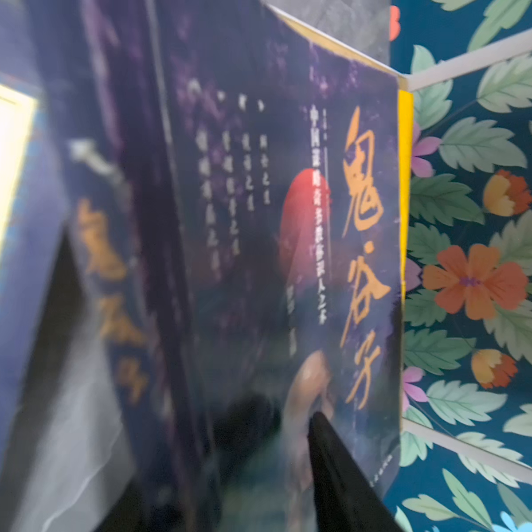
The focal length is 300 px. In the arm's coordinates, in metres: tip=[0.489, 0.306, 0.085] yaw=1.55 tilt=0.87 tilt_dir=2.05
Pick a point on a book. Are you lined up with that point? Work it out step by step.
Book: pixel (232, 135)
Spot straight below the gripper: (242, 427)
Offset right in the picture ≈ -0.010 m
Offset up in the picture ≈ 0.081 m
Picture right, in the arm's axes = (cos(yaw), sin(yaw)) = (cos(1.55), sin(1.55)) = (0.021, 1.000)
Picture up, in the arm's axes = (-sin(yaw), cos(yaw)) = (-1.000, 0.021)
Move = offset right * picture right + offset up * picture up = -0.010 * (0.021, 1.000) + 0.081 * (-1.000, 0.021) = (-0.081, -0.008) m
Goal = tip + move = (0.489, 0.306) + (-0.081, -0.008) = (0.408, 0.298) m
Length of the move = sqrt((-0.081)^2 + (-0.008)^2) = 0.081 m
Lined up (within 0.02 m)? 0.081 >= 0.02, so no
